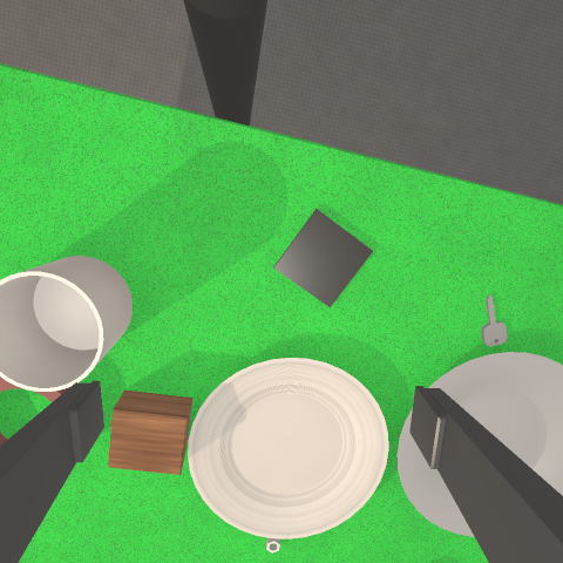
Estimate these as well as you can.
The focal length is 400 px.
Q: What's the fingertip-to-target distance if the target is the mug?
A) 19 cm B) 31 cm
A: B) 31 cm
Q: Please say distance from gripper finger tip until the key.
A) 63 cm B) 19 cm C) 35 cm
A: C) 35 cm
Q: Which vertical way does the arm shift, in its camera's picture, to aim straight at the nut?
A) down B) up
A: A) down
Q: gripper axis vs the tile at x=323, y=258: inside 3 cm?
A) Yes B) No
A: B) No
